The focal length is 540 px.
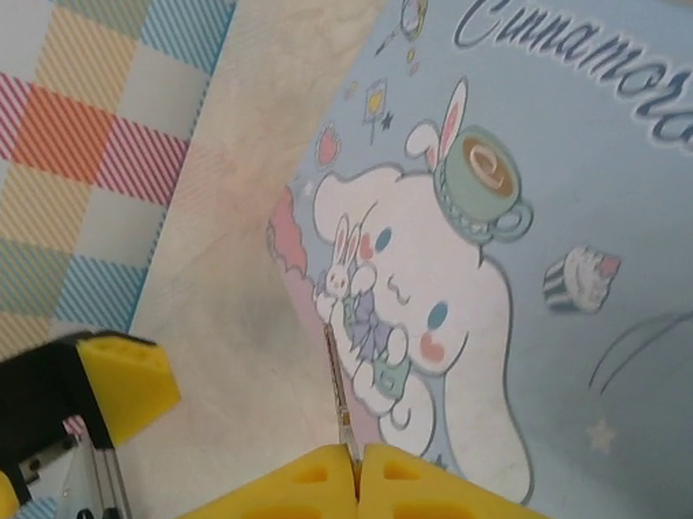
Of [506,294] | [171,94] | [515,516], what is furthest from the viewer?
[171,94]

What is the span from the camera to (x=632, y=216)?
10.1 cm

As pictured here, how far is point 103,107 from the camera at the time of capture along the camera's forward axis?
626 millimetres

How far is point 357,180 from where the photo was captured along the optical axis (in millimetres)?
181

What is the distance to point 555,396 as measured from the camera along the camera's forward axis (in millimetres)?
106

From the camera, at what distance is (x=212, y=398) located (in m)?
0.411

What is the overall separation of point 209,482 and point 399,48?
1.083ft

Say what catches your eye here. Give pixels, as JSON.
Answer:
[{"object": "key", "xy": [338, 381]}]

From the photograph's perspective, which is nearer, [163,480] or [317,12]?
[317,12]

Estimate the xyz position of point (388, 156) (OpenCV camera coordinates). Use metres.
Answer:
(0.013, -0.032, 0.170)

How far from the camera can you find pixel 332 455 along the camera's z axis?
8.5cm

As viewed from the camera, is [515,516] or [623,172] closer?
[515,516]

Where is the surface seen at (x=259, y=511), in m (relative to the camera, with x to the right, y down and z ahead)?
(-0.012, 0.033, 0.070)

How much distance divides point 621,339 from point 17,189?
66.7cm

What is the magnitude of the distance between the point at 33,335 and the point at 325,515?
70.7 centimetres

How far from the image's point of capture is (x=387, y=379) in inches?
5.78

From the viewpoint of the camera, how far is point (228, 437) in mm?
376

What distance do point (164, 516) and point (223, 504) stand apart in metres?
0.429
